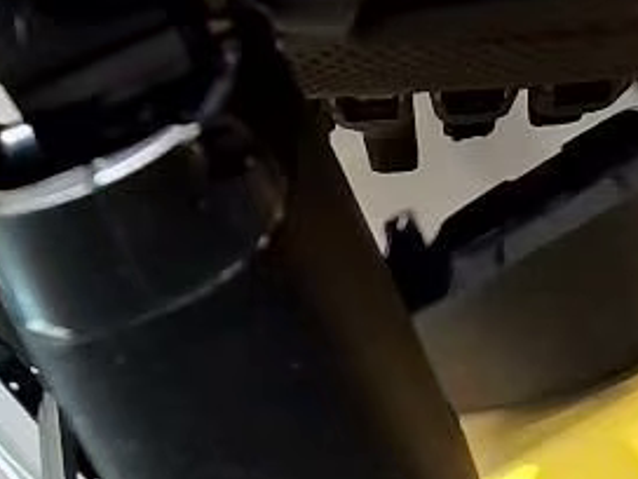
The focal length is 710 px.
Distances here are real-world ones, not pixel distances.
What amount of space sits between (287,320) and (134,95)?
2.2 centimetres

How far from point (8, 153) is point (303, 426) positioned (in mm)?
34

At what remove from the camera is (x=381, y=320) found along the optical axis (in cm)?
6.5

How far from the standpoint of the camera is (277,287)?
0.191ft

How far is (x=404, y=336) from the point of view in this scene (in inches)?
2.67

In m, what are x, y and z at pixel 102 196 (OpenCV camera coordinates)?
(-0.016, -0.003, 0.055)

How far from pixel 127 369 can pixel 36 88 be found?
24 mm

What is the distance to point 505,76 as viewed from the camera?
72 mm

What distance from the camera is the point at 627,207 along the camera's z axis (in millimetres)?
143

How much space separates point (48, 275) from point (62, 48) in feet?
0.058

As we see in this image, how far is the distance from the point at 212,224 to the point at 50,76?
1.7 centimetres

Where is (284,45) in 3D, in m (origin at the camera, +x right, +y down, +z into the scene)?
(-0.003, -0.017, 0.064)

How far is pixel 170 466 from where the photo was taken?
0.063 m

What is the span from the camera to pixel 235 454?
0.062 meters

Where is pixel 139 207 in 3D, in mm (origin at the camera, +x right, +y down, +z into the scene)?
(-13, -2, 55)

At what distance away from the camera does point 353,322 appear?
0.205ft

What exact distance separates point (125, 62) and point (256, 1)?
1.1 centimetres

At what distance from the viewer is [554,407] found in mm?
167
